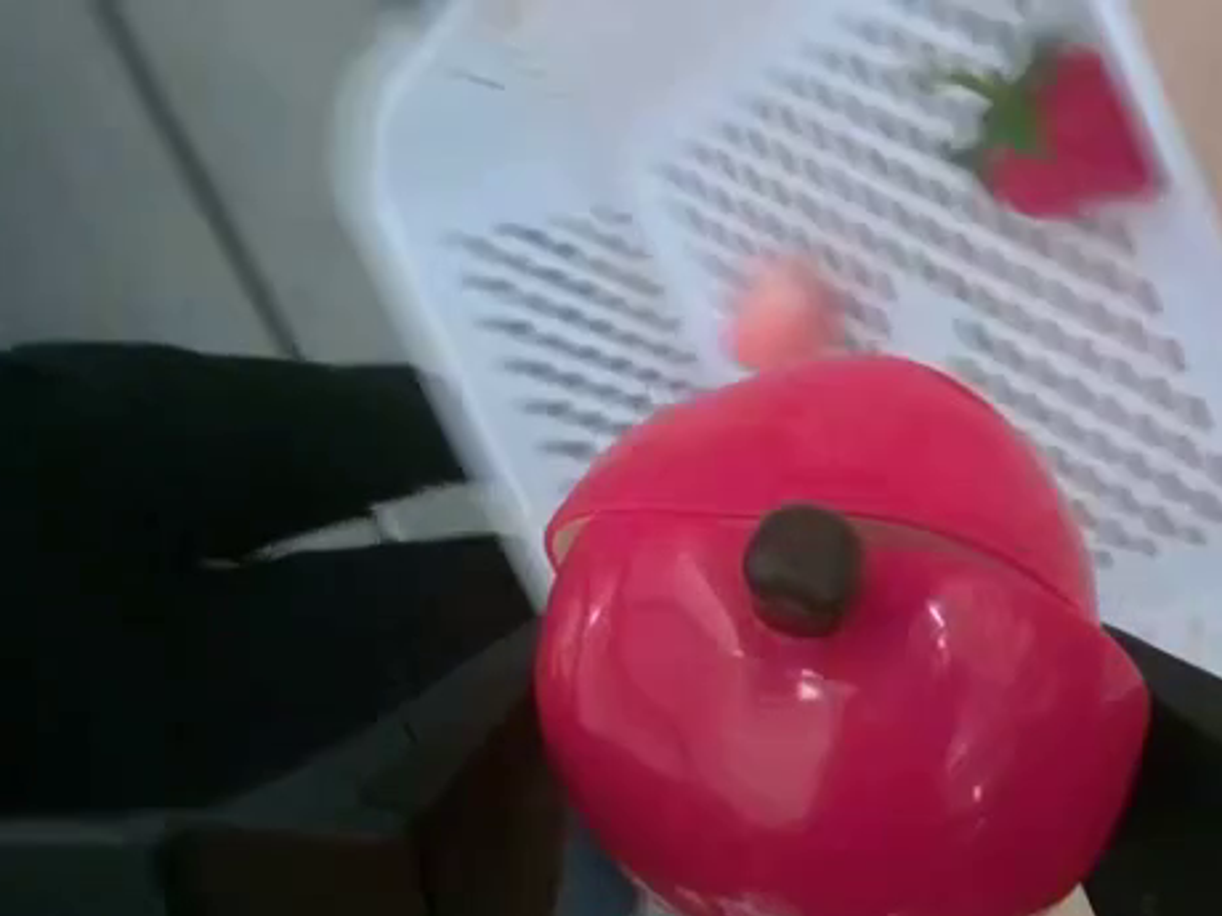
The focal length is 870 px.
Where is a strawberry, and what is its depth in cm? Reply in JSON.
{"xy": [1055, 160], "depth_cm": 18.8}
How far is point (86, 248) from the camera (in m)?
2.03
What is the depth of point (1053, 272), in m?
0.20
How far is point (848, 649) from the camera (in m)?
0.07
